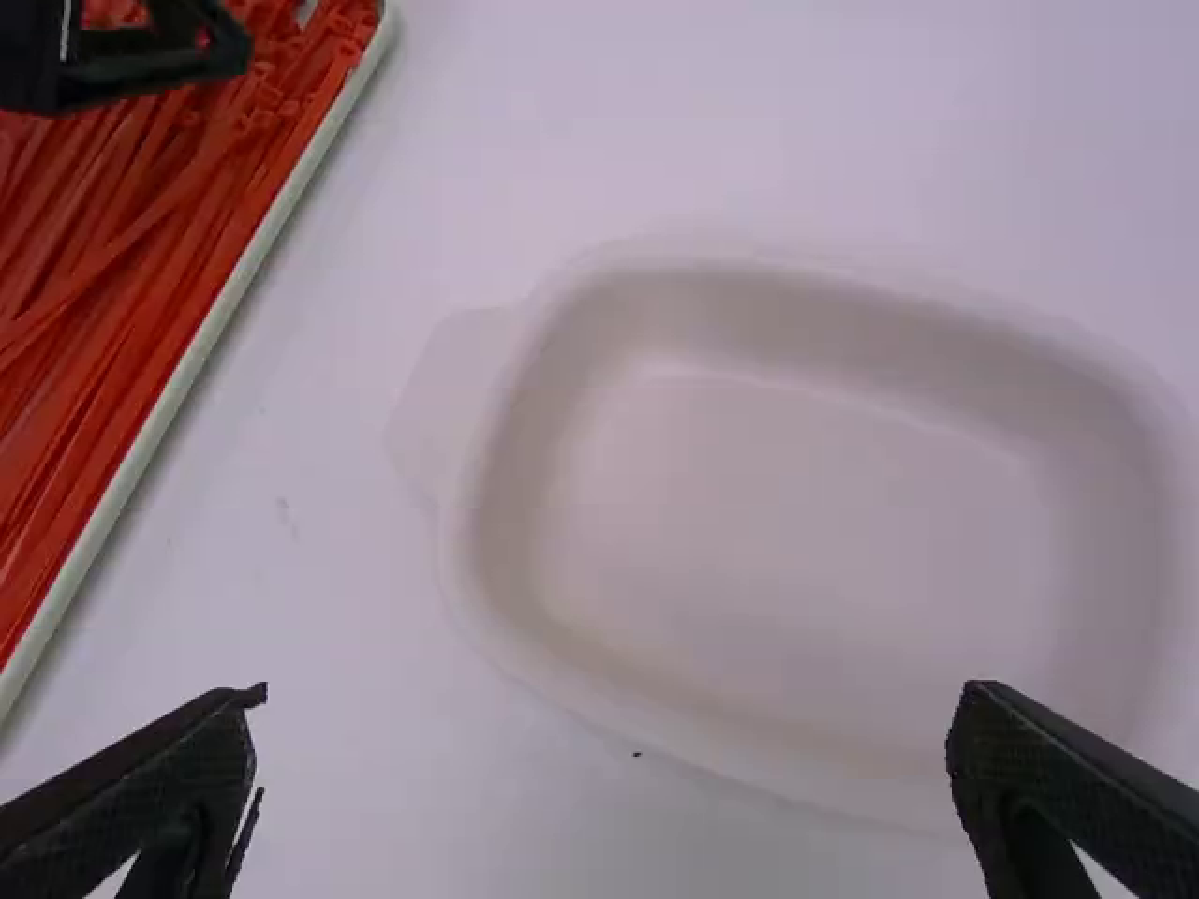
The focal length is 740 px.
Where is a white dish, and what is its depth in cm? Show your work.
Pixel: (759, 504)
Edge pixels: (391, 426), (1162, 626)
Apparent size = sqrt((1162 - 391)^2 + (626 - 426)^2) = 797 px
Real size ≈ 23.4 cm
Distance from the camera = focal length * real size / apparent size = 740 * 23.4 / 797 = 21.7 cm
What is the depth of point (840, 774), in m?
0.17
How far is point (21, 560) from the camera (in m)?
0.24
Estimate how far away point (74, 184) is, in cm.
29.4
